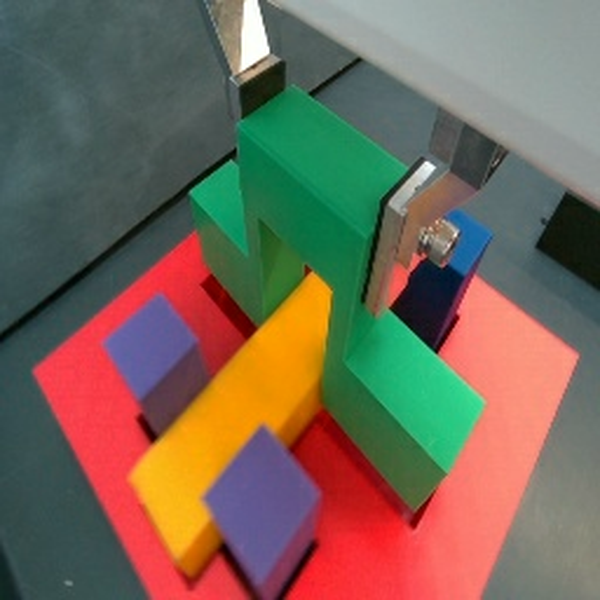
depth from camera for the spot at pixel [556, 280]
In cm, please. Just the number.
31.3
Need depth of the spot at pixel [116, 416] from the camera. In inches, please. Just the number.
7.9
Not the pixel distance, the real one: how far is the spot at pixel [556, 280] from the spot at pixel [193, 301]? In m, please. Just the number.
0.301
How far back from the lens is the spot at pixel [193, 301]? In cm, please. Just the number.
23.7
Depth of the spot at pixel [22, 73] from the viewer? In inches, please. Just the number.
11.3
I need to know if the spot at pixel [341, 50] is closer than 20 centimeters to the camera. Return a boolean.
False
